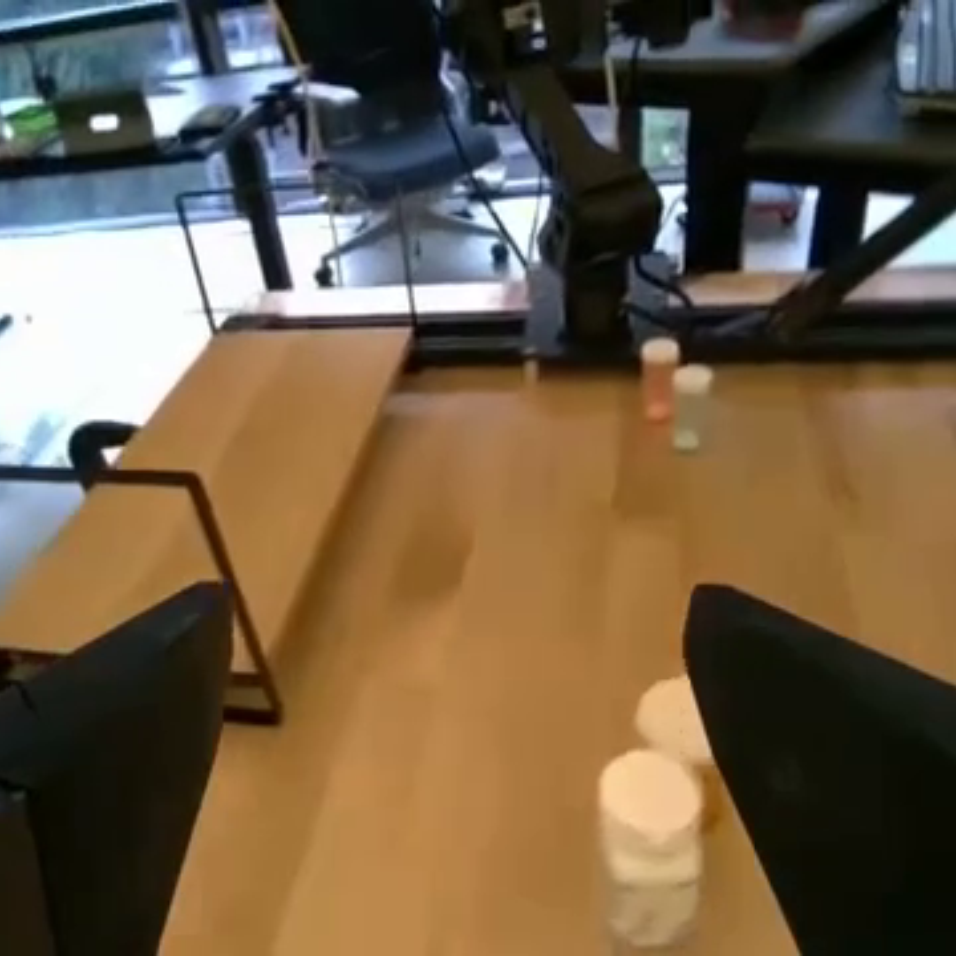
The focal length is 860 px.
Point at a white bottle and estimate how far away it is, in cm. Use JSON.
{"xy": [646, 787], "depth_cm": 34.3}
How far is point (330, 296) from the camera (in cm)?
92.5
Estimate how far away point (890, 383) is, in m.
0.674
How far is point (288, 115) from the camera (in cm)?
244.7
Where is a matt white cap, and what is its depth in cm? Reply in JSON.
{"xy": [694, 381], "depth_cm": 61.5}
